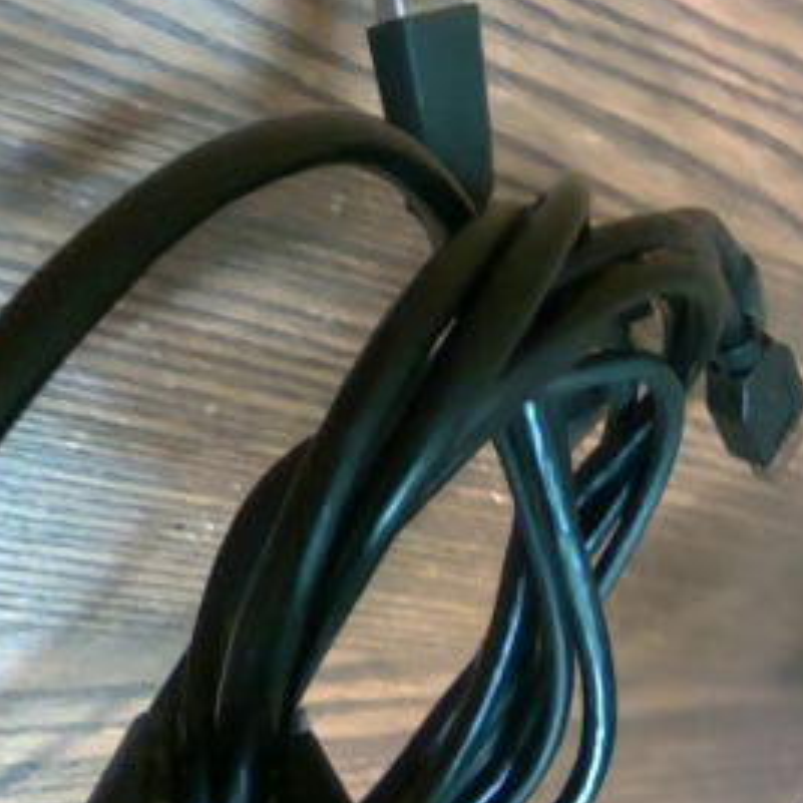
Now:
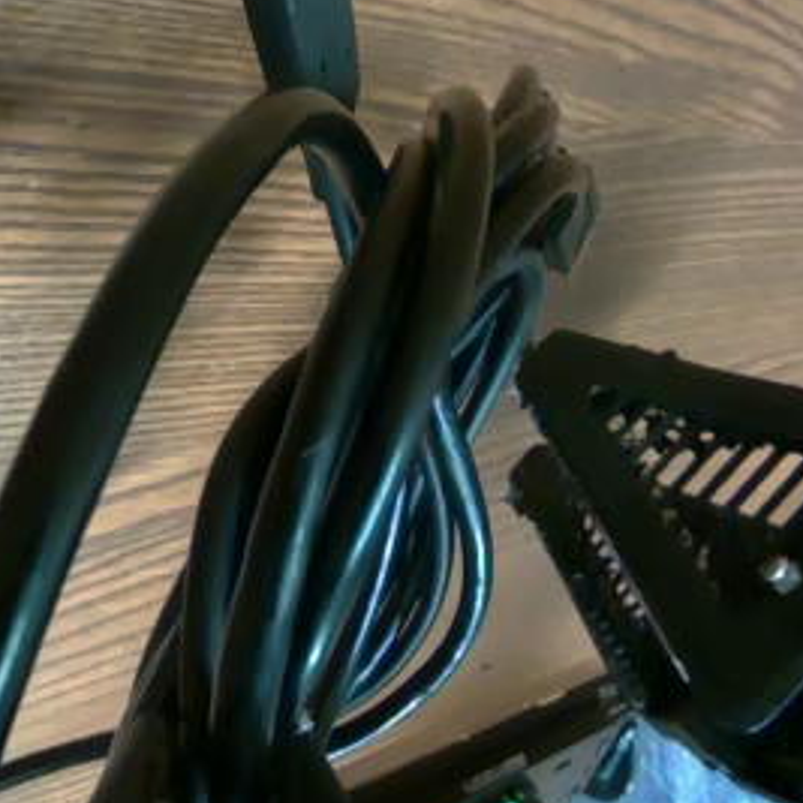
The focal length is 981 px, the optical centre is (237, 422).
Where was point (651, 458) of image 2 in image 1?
out of view
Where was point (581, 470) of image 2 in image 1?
out of view
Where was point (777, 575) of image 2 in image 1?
out of view
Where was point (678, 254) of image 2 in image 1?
out of view
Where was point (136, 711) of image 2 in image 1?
on the gripper
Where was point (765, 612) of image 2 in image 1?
out of view
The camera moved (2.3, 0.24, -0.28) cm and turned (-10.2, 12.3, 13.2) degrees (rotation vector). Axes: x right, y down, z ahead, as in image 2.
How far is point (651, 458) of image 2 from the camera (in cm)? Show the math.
In image 1: out of view, so can't triangulate
Depth ~ 19.9 cm
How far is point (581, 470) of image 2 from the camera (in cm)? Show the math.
In image 1: out of view, so can't triangulate
Depth ~ 19.5 cm
